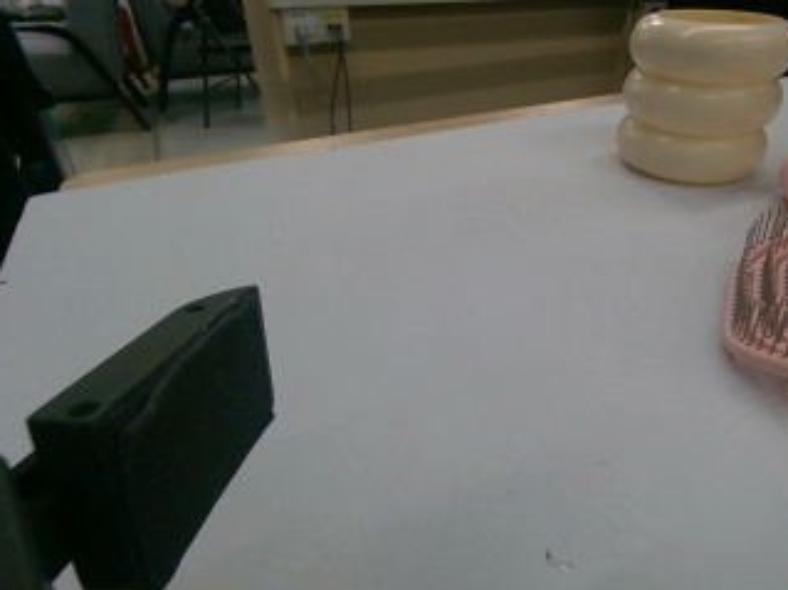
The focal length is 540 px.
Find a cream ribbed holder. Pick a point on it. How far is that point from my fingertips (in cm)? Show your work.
Where the fingertips would meet: at (525, 326), depth ≈ 11.2 cm
Cream ribbed holder: at (715, 55), depth ≈ 31.3 cm
Ahead = object depth − fingertip depth = 31.3 − 11.2 = 20.1 cm
Right of the fingertips ≈ 13.1 cm
Down from the fingertips ≈ -14.8 cm
Total distance = √(ahead² + right² + down²) = √(20.1² + 13.1² + (-14.8)²) = 28.2 cm
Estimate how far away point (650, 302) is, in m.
0.244
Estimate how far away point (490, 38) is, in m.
1.652
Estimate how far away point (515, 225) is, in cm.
31.2
